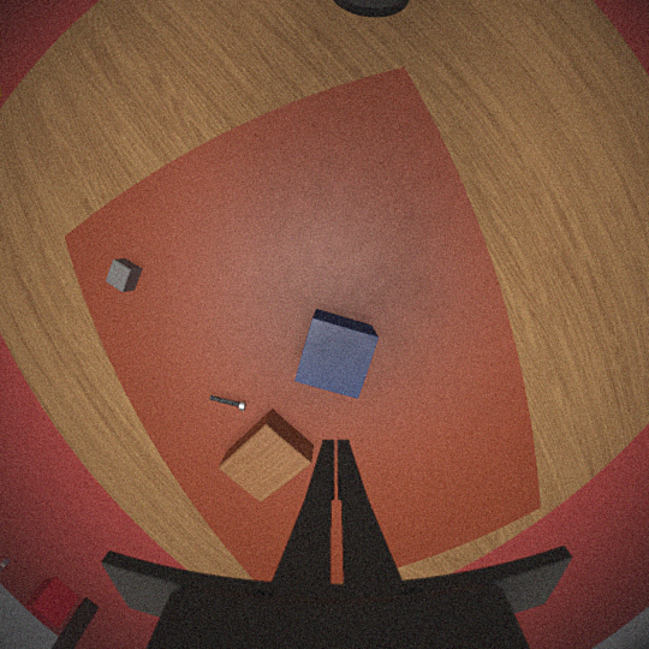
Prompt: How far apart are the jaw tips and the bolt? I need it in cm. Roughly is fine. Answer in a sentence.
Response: From the end effector fingertips to the bolt it is 20 cm.

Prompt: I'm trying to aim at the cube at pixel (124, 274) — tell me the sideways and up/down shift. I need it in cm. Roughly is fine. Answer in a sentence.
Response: The alignment correction needed for the cube at pixel (124, 274) in the gripper's own frame is 20 cm left and 8 cm up.

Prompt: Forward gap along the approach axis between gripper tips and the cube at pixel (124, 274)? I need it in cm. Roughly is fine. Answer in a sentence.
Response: Along the tool axis, the cube at pixel (124, 274) sits beyond the tool tip by 15 cm.

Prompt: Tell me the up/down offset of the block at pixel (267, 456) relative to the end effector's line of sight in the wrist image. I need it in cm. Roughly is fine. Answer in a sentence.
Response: Relative to where the jaws point in the wrist view, the block at pixel (267, 456) is 9 cm down.

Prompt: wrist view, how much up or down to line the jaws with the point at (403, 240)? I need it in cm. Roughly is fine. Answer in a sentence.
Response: For the arm to point straight at the point at (403, 240), its up/down shift in the gripper's own frame is 11 cm up.

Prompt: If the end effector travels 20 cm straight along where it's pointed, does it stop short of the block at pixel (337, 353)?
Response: no

